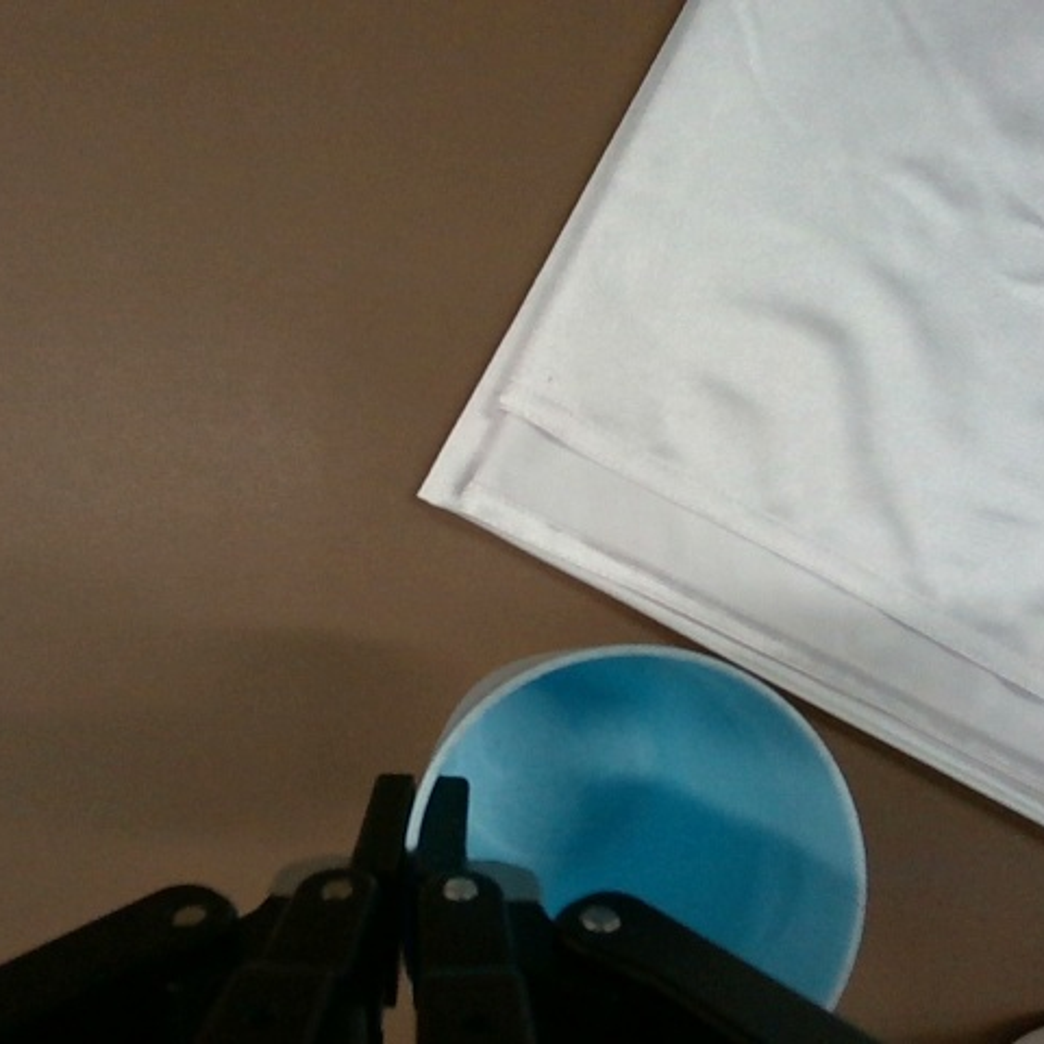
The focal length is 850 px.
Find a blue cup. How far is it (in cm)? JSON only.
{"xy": [662, 794], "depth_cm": 19.7}
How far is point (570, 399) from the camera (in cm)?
30.1
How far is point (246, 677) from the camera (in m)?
0.305
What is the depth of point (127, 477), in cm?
30.5
